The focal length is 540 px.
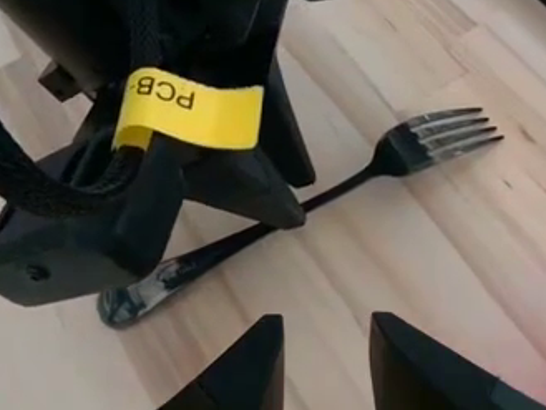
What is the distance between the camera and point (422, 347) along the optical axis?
0.087 m

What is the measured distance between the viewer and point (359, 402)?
8.31 inches

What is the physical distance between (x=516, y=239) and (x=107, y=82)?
0.183 m

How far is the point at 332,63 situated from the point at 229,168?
12.9 cm

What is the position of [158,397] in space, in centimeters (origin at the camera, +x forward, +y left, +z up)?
(21.6, 4.7, -7.9)

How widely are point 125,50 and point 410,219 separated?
147mm

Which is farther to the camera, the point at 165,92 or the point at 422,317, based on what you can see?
the point at 422,317

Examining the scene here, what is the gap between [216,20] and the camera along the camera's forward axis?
0.522 feet

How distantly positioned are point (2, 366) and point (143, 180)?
151mm

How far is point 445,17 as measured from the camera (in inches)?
11.61

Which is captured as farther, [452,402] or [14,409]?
[14,409]

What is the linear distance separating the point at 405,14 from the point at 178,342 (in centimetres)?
20.9

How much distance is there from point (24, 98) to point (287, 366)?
0.194 meters

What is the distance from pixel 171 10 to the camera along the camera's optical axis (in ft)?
0.485

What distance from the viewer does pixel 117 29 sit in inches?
5.90

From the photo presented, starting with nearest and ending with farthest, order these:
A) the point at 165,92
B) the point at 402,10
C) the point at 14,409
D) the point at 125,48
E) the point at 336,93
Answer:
the point at 165,92 < the point at 125,48 < the point at 14,409 < the point at 336,93 < the point at 402,10

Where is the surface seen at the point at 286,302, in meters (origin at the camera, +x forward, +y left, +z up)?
(0.231, -0.006, -0.042)

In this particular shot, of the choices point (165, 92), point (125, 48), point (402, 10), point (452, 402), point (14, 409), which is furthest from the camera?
point (402, 10)

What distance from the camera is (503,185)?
0.250m

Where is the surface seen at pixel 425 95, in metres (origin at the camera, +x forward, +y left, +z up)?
(0.274, -0.077, 0.055)

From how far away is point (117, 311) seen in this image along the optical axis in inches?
9.09

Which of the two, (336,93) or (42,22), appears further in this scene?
(336,93)

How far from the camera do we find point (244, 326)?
227 millimetres
